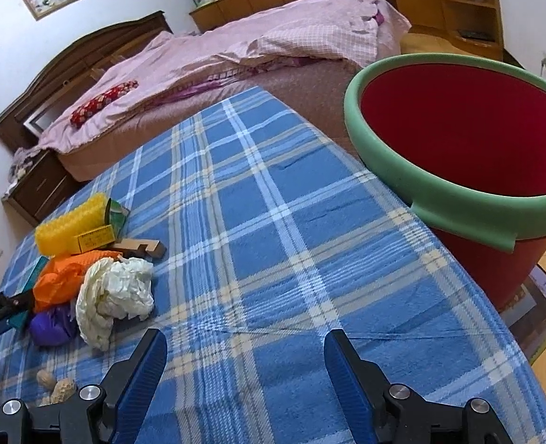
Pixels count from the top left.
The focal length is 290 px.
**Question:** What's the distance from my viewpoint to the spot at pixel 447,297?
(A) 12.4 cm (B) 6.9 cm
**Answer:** (A) 12.4 cm

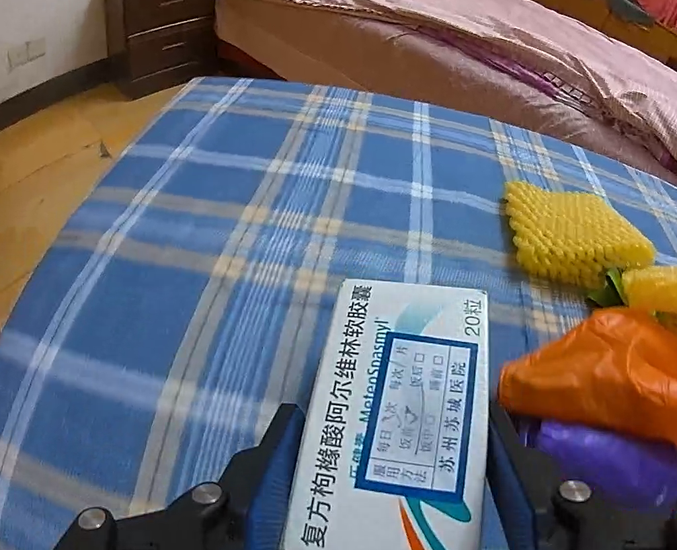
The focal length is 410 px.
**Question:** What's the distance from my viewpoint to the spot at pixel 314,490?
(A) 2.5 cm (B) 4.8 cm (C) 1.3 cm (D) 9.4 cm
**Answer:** (D) 9.4 cm

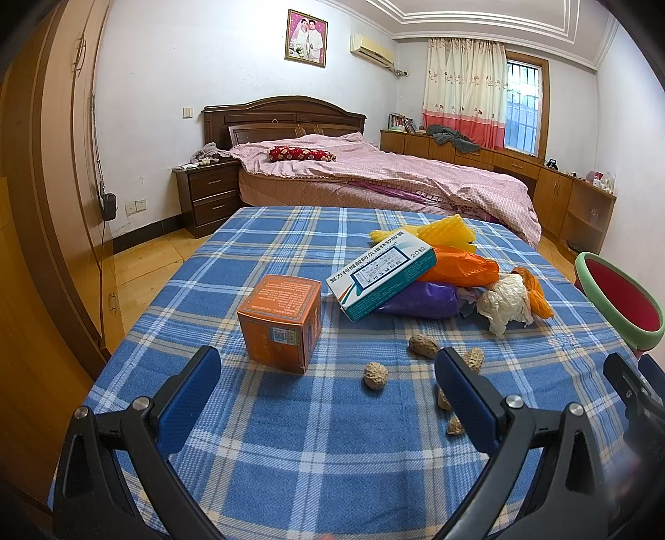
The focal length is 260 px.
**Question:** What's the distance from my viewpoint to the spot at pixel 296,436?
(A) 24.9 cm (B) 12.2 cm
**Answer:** (B) 12.2 cm

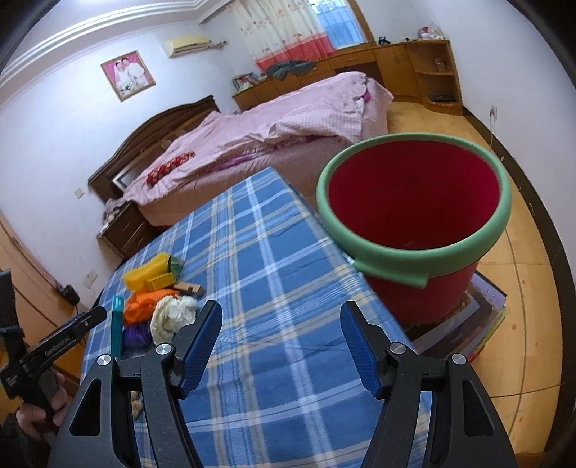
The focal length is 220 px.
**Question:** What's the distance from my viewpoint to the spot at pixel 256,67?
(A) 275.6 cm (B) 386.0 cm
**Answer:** (A) 275.6 cm

